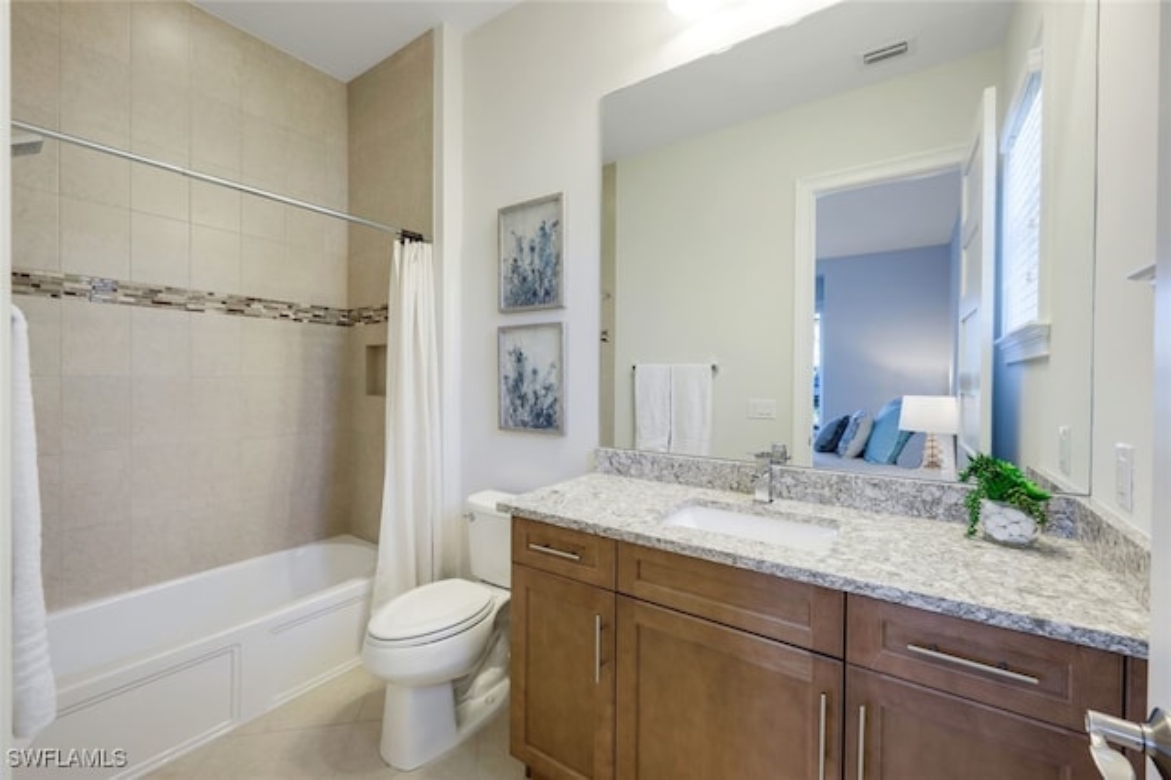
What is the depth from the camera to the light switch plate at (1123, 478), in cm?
92.1
